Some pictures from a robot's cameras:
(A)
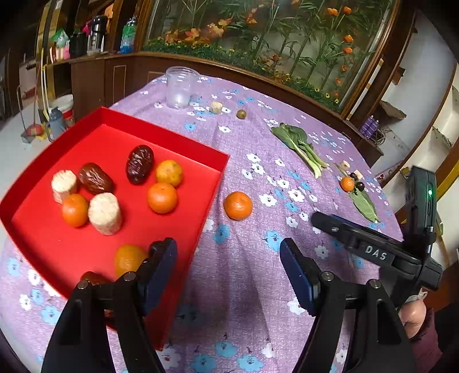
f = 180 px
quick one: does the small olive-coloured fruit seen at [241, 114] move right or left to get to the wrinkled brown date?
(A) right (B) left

B

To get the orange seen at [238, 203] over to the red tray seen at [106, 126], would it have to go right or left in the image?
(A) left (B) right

A

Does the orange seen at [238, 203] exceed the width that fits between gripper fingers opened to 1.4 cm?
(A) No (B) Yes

B

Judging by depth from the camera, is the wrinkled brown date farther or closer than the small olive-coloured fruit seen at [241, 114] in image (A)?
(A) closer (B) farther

A

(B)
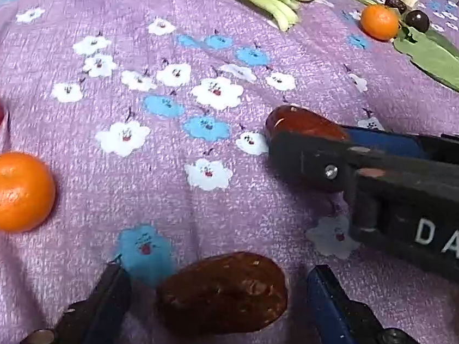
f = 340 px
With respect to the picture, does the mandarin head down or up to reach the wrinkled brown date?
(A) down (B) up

A

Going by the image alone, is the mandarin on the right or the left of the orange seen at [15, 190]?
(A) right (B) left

A

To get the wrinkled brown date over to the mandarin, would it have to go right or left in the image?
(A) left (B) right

B

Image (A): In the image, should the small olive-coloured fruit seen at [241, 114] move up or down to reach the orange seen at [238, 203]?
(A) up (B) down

B

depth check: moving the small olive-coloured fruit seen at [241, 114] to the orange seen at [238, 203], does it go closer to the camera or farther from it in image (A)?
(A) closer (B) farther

A

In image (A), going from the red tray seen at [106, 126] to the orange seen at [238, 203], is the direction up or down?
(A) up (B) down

B

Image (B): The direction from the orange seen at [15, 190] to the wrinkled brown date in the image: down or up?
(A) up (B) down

B

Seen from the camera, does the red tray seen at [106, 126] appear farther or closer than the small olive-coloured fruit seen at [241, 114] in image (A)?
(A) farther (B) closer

B

